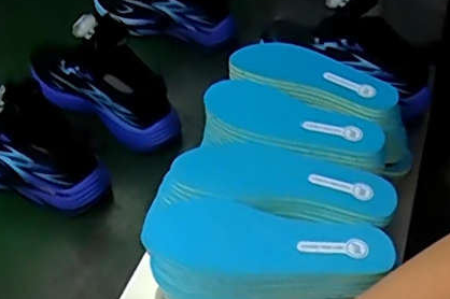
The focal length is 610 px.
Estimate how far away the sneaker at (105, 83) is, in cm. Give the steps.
Edges: (77, 18), (173, 142)
Real size across the line of sight ≈ 18.2 cm
Size in pixels = √((173 - 77)² + (142 - 18)²) = 157 px
Depth = focal length × real size / size in pixels = 610 × 18.2 / 157 = 70.7 cm
